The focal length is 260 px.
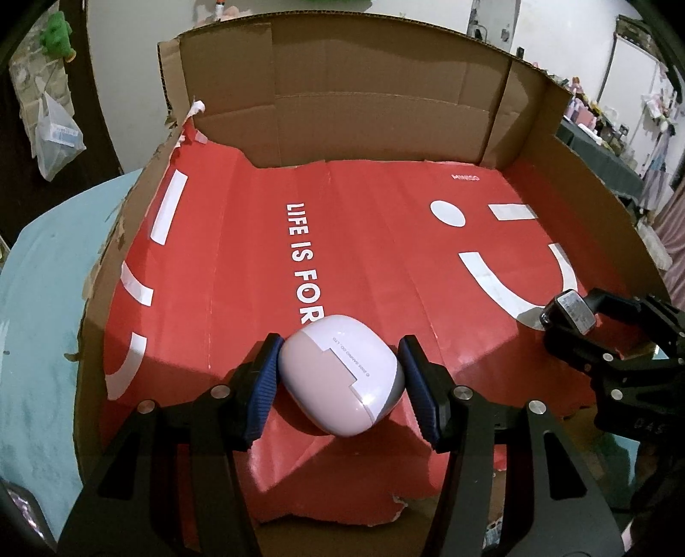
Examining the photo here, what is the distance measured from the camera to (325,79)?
0.535ft

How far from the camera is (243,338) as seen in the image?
0.124m

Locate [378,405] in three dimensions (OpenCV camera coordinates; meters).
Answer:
(0.014, 0.048, 0.087)

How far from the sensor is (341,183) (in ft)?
0.676

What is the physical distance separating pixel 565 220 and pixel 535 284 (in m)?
0.109

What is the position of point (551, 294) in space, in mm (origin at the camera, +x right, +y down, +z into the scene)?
(166, 17, 158)

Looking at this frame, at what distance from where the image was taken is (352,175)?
21.3 cm

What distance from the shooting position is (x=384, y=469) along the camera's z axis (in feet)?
0.301

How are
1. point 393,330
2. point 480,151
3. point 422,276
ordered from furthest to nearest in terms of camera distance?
point 480,151, point 422,276, point 393,330

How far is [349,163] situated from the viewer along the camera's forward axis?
0.223m

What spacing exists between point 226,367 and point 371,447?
75 millimetres

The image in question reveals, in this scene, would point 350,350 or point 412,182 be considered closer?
point 350,350

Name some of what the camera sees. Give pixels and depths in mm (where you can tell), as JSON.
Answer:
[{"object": "red liner", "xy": [363, 240], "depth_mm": 171}, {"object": "pink-and-white rounded case", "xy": [340, 381], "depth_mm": 90}, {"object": "teal-covered desk", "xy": [39, 321]}]

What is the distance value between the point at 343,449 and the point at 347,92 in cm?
23.4

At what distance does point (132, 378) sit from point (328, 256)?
127 millimetres

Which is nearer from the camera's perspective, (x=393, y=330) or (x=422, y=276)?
(x=393, y=330)

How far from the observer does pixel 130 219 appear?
0.089m

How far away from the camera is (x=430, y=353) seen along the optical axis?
127 millimetres
